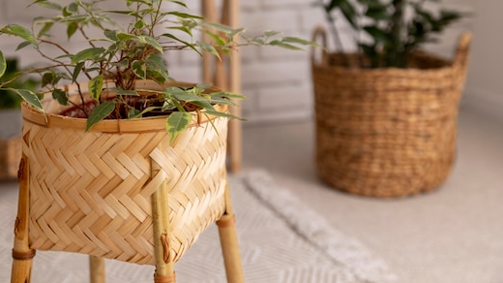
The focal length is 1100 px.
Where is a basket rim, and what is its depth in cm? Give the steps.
Position in the image: (114, 124)
Endpoints: (23, 118), (226, 112)
Size in the image = sqrt((226 - 23)**2 + (118 - 112)**2) = 203 px
Actual size ~ 26.0 cm
Distance from the camera = focal length * actual size / size in the image = 1100 * 26.0 / 203 = 140.9 cm
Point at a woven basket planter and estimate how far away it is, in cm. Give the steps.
Position in the image: (121, 182)
Endpoints: (30, 182), (225, 182)
Size in the image = 225 - 30 = 195 px
Actual size ~ 25.4 cm
Distance from the camera = focal length * actual size / size in the image = 1100 * 25.4 / 195 = 143.3 cm
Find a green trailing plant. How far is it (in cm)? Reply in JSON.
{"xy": [116, 50], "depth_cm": 146.8}
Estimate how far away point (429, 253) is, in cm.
208.1
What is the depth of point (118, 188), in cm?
140.8
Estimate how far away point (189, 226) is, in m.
1.463
